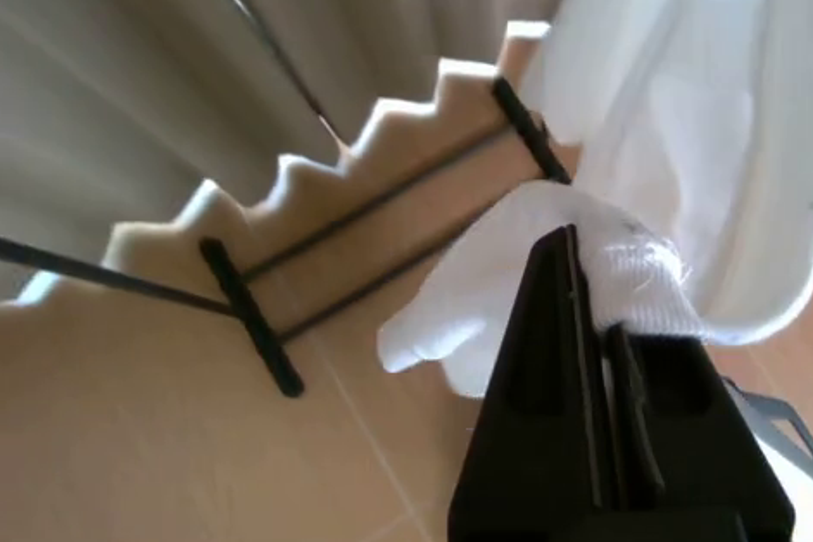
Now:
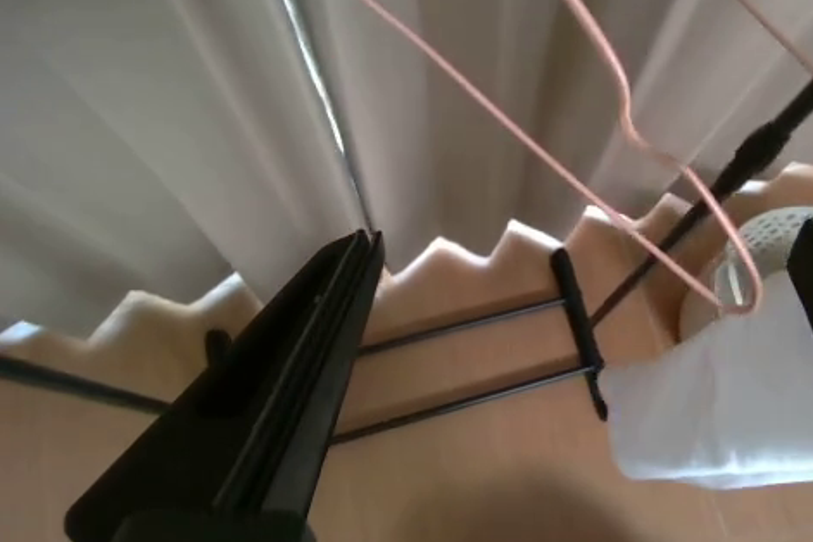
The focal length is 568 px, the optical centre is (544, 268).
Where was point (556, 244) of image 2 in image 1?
[491, 71]
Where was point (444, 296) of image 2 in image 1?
[404, 152]
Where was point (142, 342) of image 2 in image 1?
[147, 268]
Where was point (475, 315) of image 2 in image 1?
[437, 161]
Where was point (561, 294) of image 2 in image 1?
[510, 119]
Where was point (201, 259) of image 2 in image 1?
[164, 170]
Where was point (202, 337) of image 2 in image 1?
[197, 248]
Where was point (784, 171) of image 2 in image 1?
out of view
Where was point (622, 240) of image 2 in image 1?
hidden
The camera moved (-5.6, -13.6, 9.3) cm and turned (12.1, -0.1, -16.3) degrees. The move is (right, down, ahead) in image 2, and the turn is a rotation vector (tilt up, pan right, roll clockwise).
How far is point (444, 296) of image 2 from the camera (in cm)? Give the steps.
Match in image 1: (404, 152)
Lens distortion: small
Corrected for the turn = (404, 152) rotated by (-12.1, 0.1, 16.3) degrees = (429, 239)
Shift in y = 239 - 296 = -57 px
Pixels from centre = 239 - 268 = -29 px
Depth = (focal length × move down - pixels from centre × move ahead) / shift = (568 × (-13.6) - (-29) × 9.3) / (-57) = (-7724.8 - (-269.7)) / (-57) = -7455.1 / (-57) = 130.8 cm
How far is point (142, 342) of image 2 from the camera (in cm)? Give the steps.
Match in image 1: (147, 268)
Lens distortion: small
Corrected for the turn = (147, 268) rotated by (-12.1, 0.1, 16.3) degrees = (147, 275)
Shift in y = 275 - 342 = -67 px
Pixels from centre = 275 - 268 = 7 px
Depth = (focal length × move down - pixels from centre × move ahead) / shift = (568 × (-13.6) - 7 × 9.3) / (-67) = (-7724.8 - 65.1) / (-67) = -7789.9 / (-67) = 116.3 cm
